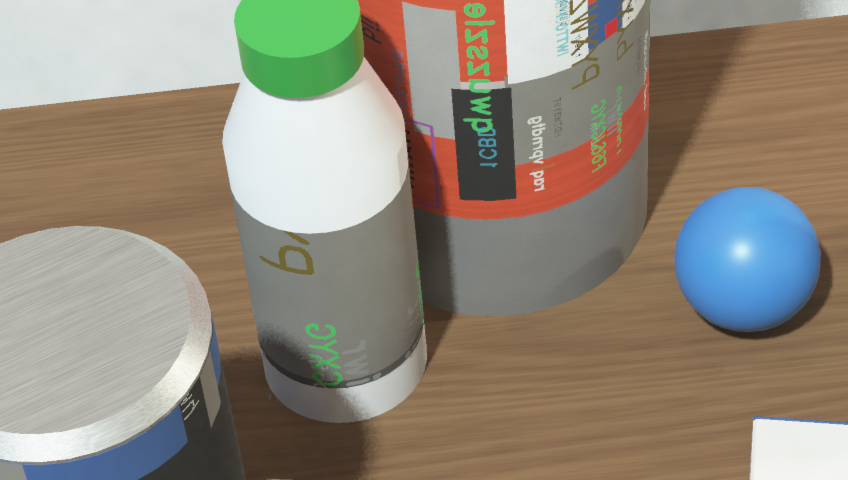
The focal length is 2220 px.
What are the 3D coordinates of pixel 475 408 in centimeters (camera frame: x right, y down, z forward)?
(1.4, 4.6, 60.6)

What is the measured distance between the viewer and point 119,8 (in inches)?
30.20

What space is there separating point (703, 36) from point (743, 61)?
17 millimetres

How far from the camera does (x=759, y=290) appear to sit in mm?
591

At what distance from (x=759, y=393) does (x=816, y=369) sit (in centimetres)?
1.8

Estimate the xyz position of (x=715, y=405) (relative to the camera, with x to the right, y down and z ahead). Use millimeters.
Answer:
(79, 45, 601)

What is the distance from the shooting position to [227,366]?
24.47 inches

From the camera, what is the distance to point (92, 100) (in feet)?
2.294

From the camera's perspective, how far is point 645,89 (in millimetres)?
607

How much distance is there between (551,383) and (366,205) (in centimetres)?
9.2

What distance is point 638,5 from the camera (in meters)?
0.575

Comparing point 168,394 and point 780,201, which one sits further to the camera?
point 780,201

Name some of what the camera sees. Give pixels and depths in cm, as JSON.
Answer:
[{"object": "ball", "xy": [747, 259], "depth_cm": 59.0}]

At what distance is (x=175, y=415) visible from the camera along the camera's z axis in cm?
46.3

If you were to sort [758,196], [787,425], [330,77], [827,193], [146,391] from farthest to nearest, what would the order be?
[827,193] > [758,196] > [787,425] > [330,77] > [146,391]

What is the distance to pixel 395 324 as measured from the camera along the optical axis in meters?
0.586

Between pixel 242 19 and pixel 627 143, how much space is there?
128 mm

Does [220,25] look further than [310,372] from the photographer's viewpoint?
Yes
